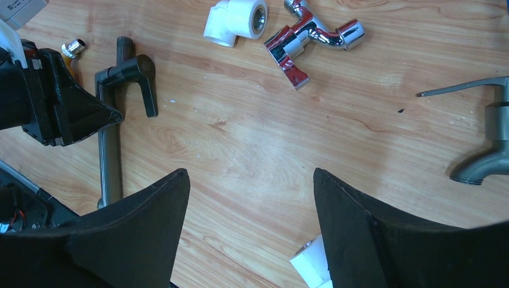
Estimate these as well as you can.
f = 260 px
To put the grey tap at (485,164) at the white elbow fitting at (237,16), which way in the frame must it move? Answer with up or down.
up
Is the end effector positioned to the left of the small chrome faucet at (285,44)?
yes
Which way, left or right, should the white elbow fitting be dragged across the image to reach the grey tap?
right
Does the grey tap need to move down or up in the image so that it reaches the small chrome faucet?
up
